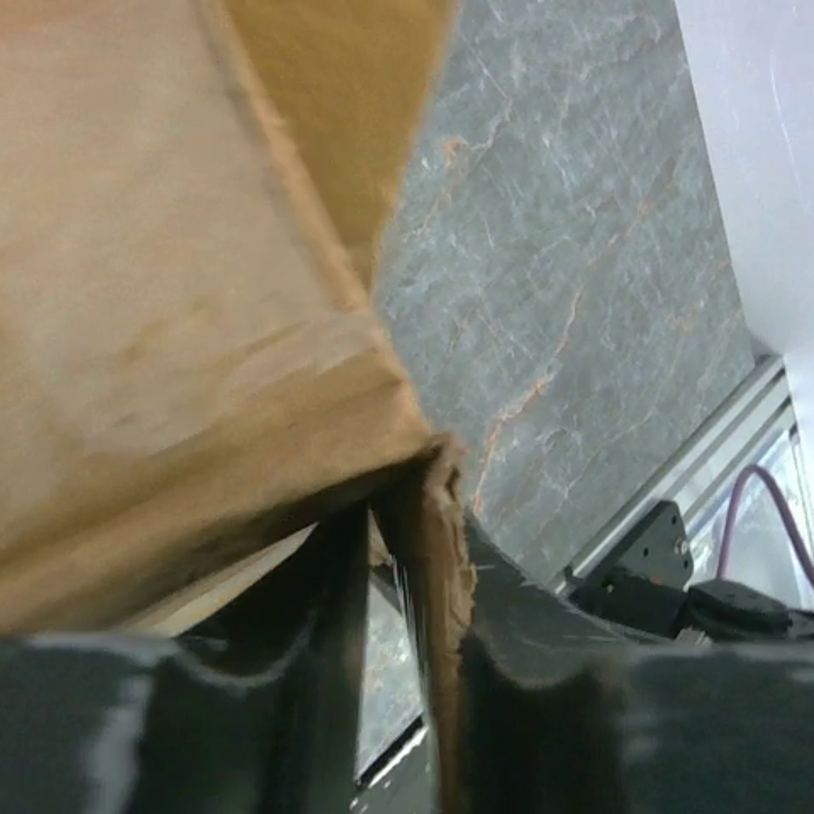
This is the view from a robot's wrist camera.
| the cardboard box located at <43, 382> side relative to gripper (left/right) | left |
| the cardboard box located at <43, 382> camera distance | 10.3 cm |
